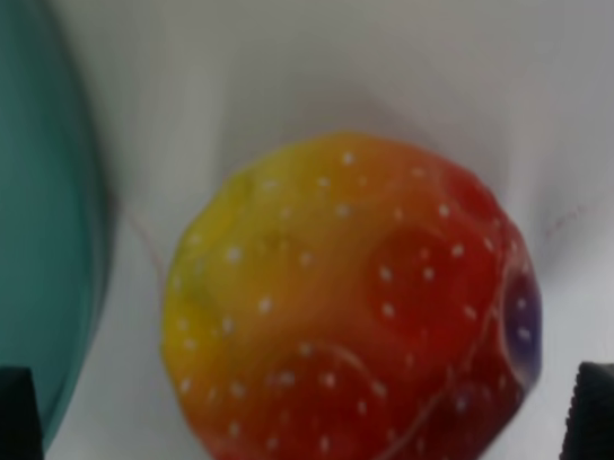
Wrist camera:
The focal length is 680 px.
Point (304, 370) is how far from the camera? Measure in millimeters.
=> 98 mm
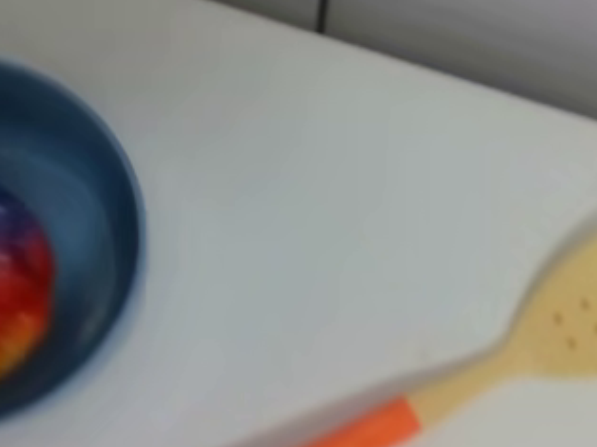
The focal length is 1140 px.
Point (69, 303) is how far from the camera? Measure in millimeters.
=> 382 mm
